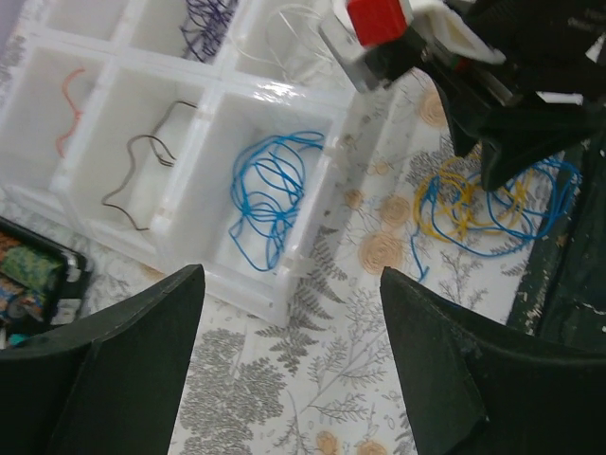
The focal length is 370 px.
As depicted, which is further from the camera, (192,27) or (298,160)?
(192,27)

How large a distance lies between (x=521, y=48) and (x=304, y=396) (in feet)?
0.994

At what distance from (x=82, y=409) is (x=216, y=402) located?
32.3 cm

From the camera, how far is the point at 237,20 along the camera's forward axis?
320 millimetres

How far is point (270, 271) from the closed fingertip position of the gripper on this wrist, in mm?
213

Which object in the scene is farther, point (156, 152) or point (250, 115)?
point (156, 152)

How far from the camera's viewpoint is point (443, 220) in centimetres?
32.6

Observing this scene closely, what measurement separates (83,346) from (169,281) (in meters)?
0.052

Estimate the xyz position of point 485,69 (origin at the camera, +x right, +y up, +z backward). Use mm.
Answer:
(91, 77, -176)

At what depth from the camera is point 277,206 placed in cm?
36.7

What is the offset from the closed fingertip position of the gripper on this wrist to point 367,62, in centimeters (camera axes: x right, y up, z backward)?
(3.2, 9.0, -0.8)

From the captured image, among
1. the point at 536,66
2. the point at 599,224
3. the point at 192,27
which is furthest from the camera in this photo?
the point at 192,27

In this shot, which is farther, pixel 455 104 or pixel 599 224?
pixel 599 224

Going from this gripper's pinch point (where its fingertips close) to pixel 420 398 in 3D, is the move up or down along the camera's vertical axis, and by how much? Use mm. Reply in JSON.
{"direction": "down", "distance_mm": 28}

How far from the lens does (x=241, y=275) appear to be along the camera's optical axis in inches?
14.10

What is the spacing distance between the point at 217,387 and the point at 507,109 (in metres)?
0.330

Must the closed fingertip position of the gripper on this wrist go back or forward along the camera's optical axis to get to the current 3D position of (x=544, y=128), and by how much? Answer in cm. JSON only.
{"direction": "forward", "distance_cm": 4.6}

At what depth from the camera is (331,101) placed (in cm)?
28.7

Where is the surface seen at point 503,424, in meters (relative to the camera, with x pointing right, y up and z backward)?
(0.036, -0.034, -0.064)

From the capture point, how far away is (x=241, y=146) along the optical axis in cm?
36.7

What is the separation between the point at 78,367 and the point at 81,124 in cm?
35.8

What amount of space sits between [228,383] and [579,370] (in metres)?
0.351

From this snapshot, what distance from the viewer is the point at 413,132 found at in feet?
1.132

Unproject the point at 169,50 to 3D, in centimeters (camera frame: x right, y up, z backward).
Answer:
(-13.5, 19.4, -39.7)

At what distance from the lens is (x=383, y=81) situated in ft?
0.546

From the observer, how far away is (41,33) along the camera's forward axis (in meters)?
0.389

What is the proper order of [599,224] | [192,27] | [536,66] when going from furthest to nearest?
[192,27]
[599,224]
[536,66]
